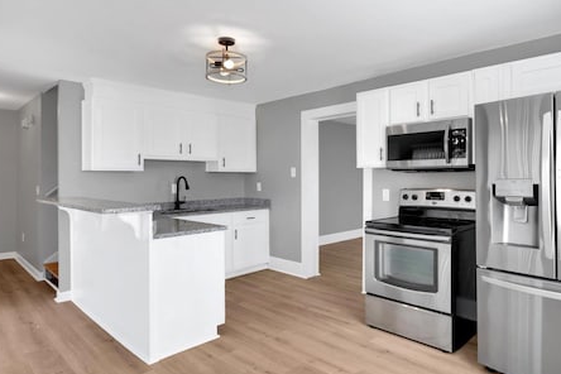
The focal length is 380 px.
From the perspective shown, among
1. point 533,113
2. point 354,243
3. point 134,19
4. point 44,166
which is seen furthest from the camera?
point 354,243

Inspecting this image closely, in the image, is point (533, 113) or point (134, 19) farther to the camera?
point (134, 19)

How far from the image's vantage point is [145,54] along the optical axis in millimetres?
3394

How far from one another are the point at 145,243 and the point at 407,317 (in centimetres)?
207

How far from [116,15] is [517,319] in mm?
3245

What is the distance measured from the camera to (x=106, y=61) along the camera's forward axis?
3.60 m

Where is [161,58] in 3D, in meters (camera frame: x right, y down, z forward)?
(-1.07, -1.16, 3.50)

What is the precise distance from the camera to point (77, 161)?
431 centimetres

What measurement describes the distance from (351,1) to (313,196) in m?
2.97

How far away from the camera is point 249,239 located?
515 cm

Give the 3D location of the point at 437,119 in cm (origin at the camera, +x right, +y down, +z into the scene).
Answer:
(134, -57, 313)

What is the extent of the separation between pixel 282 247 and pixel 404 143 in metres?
2.52

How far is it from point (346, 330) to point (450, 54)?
258 centimetres

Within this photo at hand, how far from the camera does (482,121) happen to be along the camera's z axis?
97.1 inches

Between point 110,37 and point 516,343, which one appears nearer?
point 516,343

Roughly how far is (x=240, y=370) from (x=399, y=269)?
1.43 meters

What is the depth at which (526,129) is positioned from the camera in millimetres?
2248

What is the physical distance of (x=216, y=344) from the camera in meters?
3.03

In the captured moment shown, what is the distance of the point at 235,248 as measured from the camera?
4978mm

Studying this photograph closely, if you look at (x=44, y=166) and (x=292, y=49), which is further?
(x=44, y=166)

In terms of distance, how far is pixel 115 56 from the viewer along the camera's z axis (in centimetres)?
344

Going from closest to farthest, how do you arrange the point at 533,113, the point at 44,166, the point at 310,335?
1. the point at 533,113
2. the point at 310,335
3. the point at 44,166

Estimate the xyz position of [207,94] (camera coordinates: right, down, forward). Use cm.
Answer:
(-92, -120, 496)
